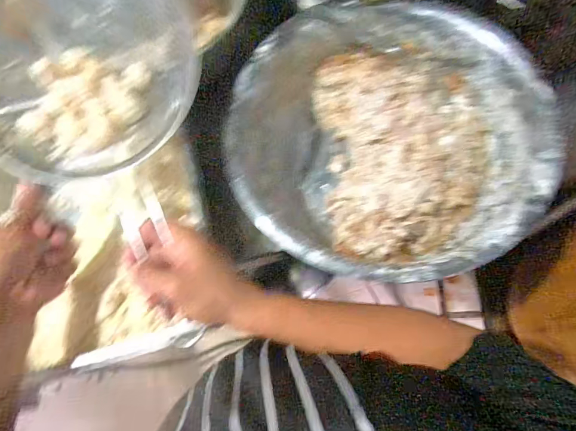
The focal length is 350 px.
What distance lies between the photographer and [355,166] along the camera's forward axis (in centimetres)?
44.9

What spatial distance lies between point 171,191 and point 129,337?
0.17 m

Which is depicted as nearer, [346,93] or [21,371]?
[21,371]

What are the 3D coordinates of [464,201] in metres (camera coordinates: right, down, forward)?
(0.211, -0.017, 0.403)

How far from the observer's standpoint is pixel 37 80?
37.9 centimetres

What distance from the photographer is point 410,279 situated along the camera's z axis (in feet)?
1.04

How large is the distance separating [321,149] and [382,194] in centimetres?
13.6

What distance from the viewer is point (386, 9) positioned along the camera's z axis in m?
0.46

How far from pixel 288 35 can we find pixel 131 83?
192 millimetres

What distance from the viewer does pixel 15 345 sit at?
12.20 inches

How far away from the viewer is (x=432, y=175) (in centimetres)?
39.1

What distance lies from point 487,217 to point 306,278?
8.98 inches

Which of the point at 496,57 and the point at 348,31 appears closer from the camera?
the point at 496,57

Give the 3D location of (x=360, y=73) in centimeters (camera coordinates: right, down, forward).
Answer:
(9.8, -18.8, 47.5)

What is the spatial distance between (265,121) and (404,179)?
184 millimetres

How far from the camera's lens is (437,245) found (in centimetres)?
41.4

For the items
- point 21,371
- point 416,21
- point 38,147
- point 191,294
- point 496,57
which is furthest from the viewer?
point 416,21

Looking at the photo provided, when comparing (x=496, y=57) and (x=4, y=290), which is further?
(x=496, y=57)

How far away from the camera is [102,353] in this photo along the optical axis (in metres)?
0.35

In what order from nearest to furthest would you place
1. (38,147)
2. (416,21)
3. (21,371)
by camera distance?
(21,371) → (38,147) → (416,21)

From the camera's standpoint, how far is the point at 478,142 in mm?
449

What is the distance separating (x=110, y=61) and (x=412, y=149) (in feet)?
1.09

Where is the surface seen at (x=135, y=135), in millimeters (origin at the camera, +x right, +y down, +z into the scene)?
(-148, -78, 367)
